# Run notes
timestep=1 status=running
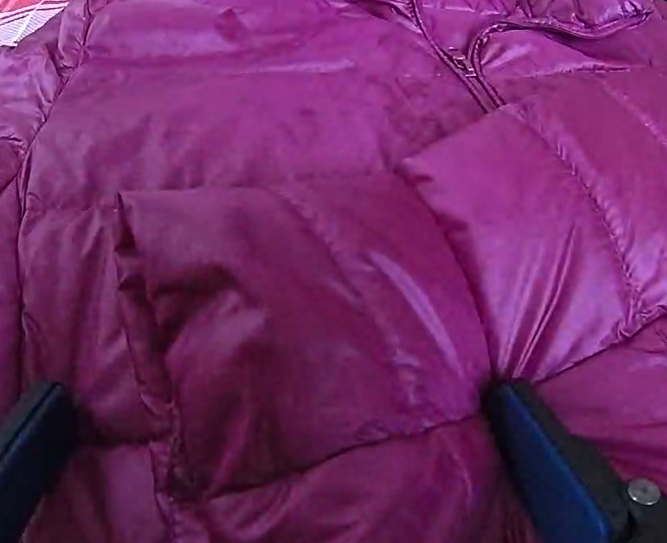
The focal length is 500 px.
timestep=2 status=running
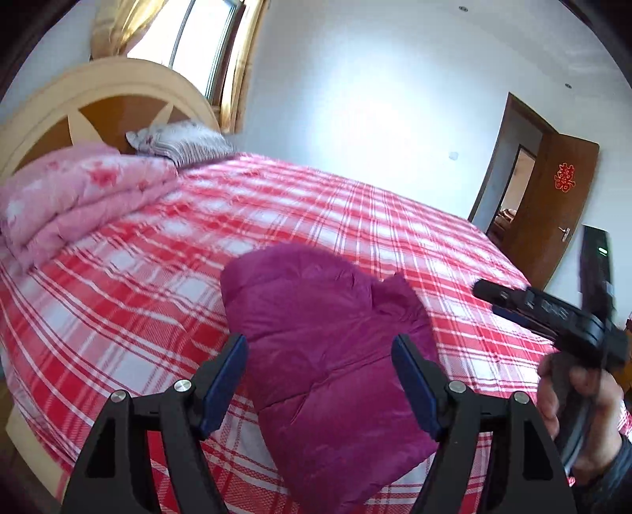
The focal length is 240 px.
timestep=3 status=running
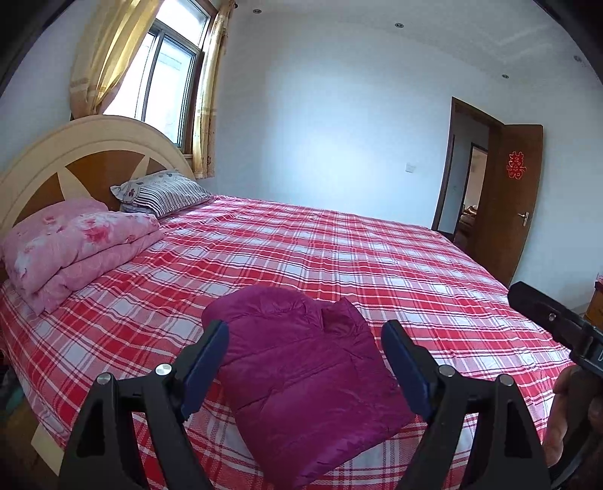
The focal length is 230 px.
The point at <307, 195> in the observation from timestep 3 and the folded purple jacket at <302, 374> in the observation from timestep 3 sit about 2229mm from each other.
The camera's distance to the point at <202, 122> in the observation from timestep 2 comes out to 1182mm.
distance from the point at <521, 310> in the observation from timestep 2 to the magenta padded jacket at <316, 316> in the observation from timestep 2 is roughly 191mm
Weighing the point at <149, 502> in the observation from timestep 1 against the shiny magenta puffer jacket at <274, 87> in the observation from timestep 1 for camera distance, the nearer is the point at <149, 502> in the observation from timestep 1.
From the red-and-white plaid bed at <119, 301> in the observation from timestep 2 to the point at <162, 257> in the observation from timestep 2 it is 126mm.
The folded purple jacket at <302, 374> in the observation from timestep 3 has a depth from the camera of 255mm.
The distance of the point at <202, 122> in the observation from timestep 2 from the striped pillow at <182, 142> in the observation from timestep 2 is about 582mm.
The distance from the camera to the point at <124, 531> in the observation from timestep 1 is 80mm.
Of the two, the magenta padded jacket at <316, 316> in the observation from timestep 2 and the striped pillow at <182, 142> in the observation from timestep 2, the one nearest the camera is the magenta padded jacket.
